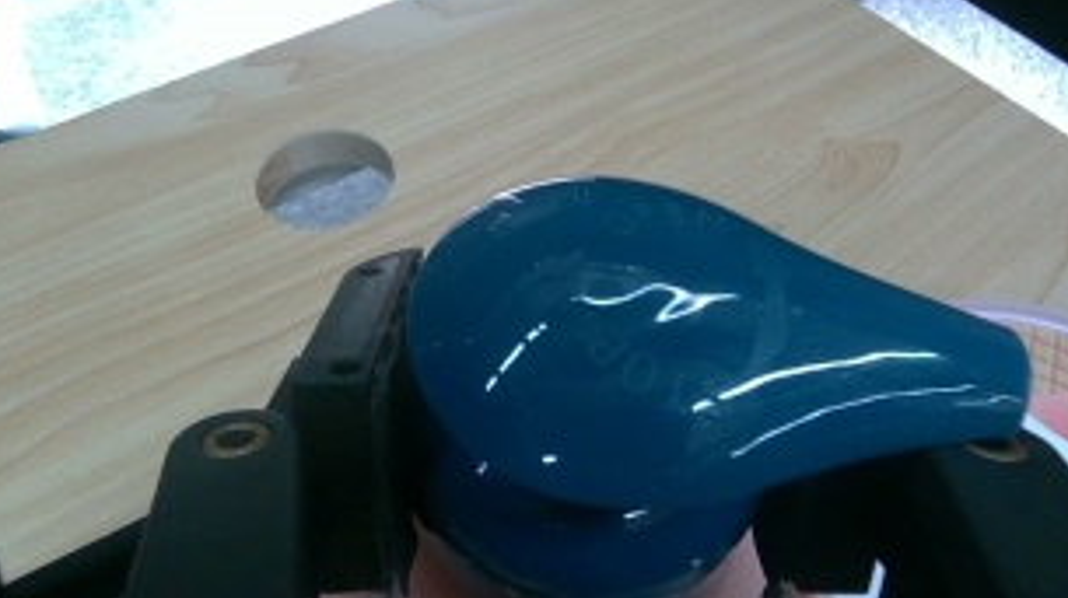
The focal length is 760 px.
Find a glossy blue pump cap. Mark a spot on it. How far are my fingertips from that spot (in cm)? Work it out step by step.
Where the fingertips would meet: pixel (562, 341), depth ≈ 11.4 cm
Glossy blue pump cap: pixel (663, 365), depth ≈ 7.1 cm
Forward = object depth − fingertip depth = 7.1 − 11.4 = -4.3 cm
Right of the fingertips ≈ 0.6 cm
Down from the fingertips ≈ 0.0 cm
Straight-line distance = √(forward² + right² + down²) = √((-4.3)² + 0.6² + 0.0²) = 4.3 cm
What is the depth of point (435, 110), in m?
0.299
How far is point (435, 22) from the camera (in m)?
0.334
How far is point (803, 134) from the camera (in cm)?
29.1
